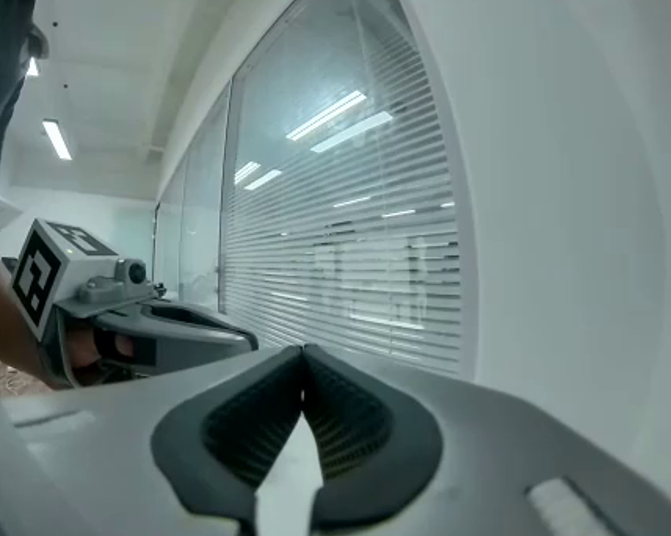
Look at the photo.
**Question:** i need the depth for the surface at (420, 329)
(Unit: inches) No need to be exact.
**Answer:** 18 inches

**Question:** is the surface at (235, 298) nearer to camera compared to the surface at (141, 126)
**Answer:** yep

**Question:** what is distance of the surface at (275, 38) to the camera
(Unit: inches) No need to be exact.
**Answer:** 33 inches

